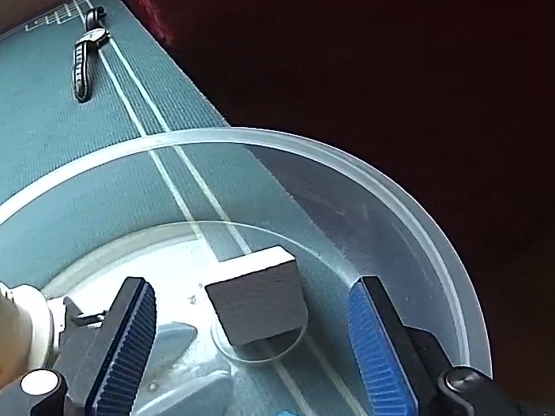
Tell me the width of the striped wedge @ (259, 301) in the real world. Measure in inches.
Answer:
About 1.1 in
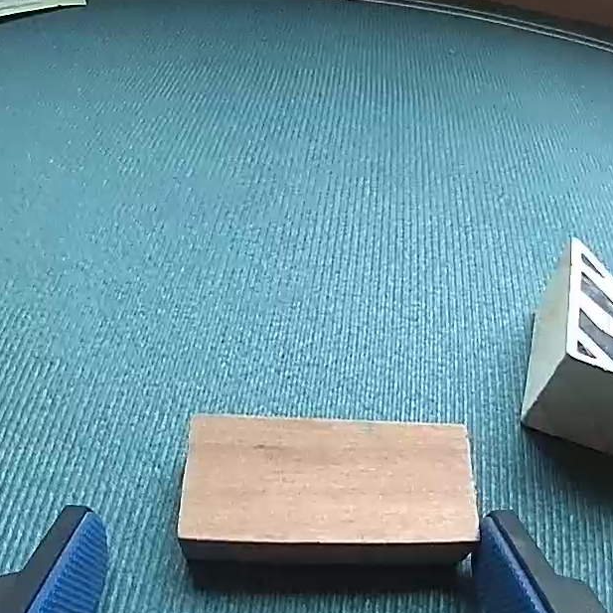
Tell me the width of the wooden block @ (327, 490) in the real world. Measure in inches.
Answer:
About 1.2 in
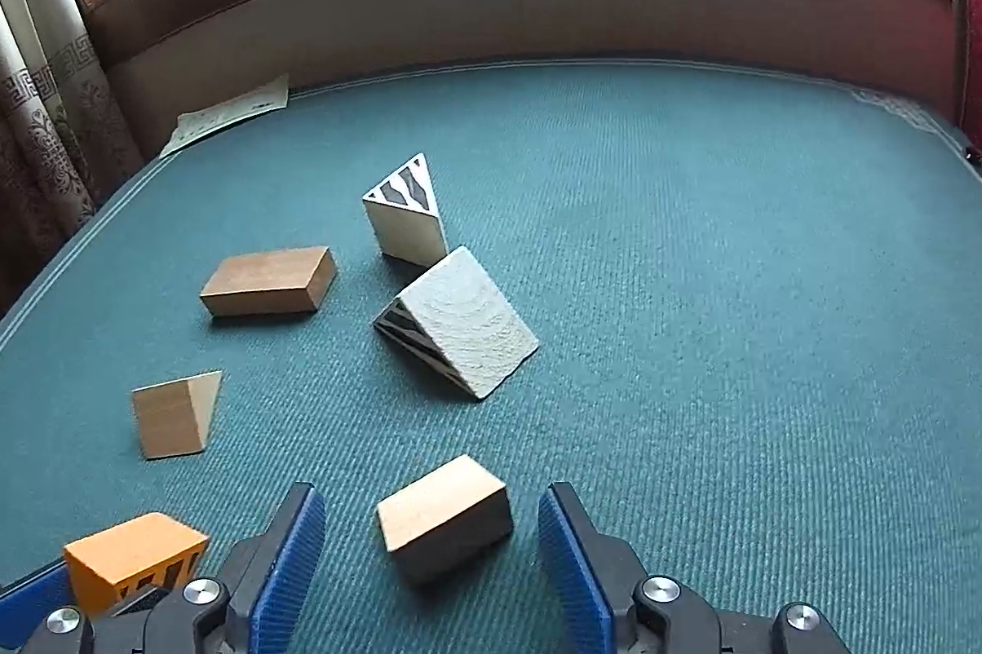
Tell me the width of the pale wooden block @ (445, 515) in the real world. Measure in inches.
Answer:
About 1.2 in
